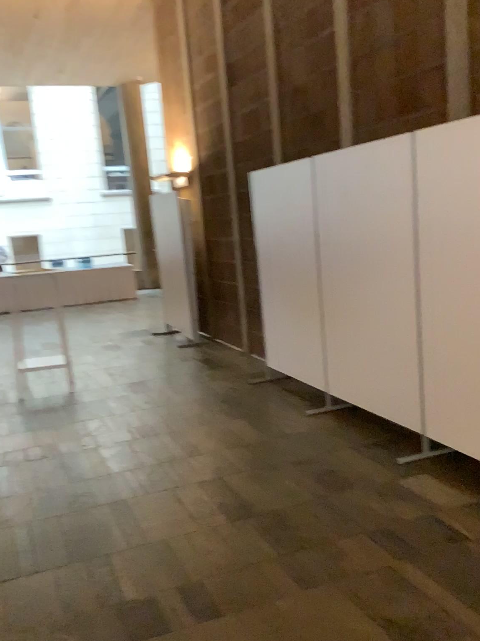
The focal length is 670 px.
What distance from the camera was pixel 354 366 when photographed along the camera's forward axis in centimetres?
475

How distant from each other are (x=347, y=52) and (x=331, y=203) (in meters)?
1.05

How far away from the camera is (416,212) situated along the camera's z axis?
3797 mm

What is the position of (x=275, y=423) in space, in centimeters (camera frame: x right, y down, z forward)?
(27, 77, 497)

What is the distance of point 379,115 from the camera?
4436mm

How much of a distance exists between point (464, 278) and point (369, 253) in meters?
0.93

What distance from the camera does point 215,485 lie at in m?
3.90

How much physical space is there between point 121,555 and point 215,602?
0.67 metres

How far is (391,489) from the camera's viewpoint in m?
3.63

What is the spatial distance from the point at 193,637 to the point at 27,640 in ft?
2.15

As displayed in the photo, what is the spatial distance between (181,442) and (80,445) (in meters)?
0.74

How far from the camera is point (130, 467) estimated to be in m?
4.33

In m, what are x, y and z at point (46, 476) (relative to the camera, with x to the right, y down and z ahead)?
(-1.24, 1.00, 4.30)

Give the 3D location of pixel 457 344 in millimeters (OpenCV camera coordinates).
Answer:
(1186, 131, 3610)

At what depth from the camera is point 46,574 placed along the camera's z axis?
3.09 meters

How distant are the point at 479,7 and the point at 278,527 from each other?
2849mm

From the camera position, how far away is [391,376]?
4.30m

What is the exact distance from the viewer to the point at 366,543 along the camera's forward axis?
307cm
